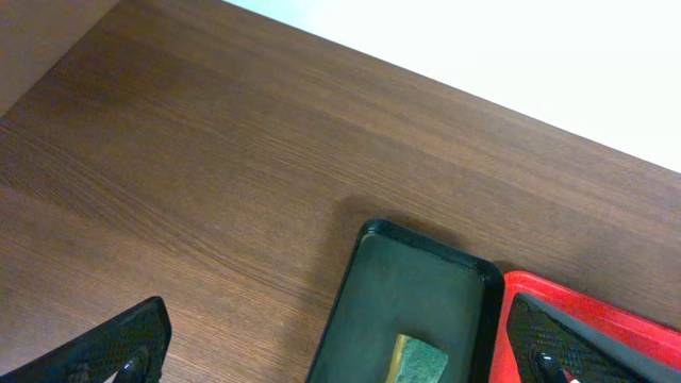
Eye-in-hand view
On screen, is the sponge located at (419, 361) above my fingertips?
No.
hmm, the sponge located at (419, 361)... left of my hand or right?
Right.
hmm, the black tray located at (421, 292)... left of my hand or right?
Right.
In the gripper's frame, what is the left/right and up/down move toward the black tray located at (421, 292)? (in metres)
0.100 m right, 0.233 m down.
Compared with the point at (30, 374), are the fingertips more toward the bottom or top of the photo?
Top.
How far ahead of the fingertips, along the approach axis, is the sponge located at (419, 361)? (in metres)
0.190 m.
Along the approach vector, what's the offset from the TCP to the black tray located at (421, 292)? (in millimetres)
266 mm.
